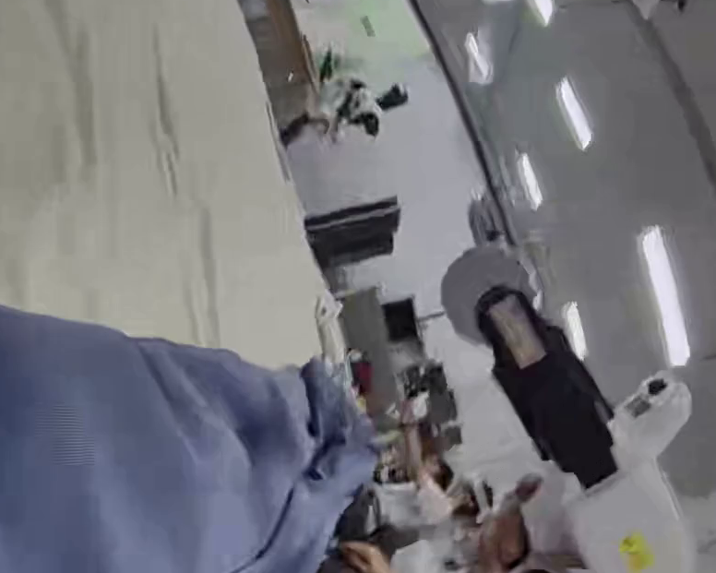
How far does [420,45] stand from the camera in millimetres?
5309

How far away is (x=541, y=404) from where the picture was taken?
29.4cm

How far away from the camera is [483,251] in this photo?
4.322 metres

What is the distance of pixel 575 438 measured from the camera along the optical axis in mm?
288

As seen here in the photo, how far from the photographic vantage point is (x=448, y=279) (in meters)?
4.436

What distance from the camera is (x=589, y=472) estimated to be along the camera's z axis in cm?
28.6
